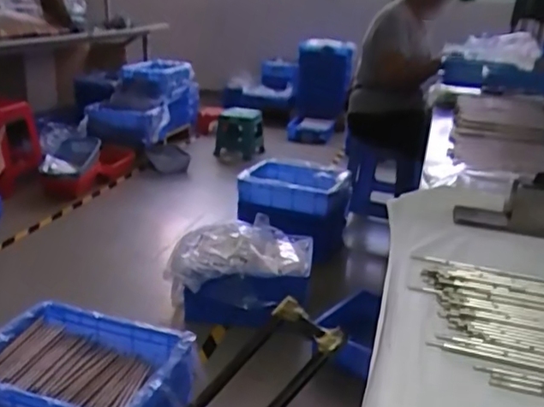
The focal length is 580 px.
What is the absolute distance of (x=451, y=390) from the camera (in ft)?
1.588

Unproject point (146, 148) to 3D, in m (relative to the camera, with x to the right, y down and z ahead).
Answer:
(-0.612, -0.270, 2.815)

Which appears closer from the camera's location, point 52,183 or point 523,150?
point 523,150

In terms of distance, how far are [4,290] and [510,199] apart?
170.6cm

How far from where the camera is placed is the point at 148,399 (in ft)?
3.540

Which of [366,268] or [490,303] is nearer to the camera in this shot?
[490,303]

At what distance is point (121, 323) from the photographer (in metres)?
1.288

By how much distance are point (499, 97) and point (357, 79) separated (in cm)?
69.6

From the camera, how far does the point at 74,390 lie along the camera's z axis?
3.826 ft

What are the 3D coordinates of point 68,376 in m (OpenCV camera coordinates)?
(-0.423, 0.359, 1.192)

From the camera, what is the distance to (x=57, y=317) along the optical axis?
1300 millimetres

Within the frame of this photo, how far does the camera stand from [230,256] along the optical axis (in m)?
1.736

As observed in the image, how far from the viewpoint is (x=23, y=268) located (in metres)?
2.021

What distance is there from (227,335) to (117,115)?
1423 mm

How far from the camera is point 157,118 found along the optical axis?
2.811 metres

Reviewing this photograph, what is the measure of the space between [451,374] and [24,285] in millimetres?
1811

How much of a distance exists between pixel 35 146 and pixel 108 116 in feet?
1.251

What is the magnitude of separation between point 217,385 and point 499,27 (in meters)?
1.729

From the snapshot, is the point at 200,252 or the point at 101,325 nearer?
the point at 101,325

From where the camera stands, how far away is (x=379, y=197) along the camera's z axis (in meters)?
2.458

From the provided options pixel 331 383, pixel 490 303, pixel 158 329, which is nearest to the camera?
pixel 490 303

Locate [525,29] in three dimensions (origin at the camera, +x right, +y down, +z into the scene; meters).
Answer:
(0.911, -0.626, 2.068)

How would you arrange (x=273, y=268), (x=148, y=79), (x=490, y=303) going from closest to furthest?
(x=490, y=303), (x=273, y=268), (x=148, y=79)
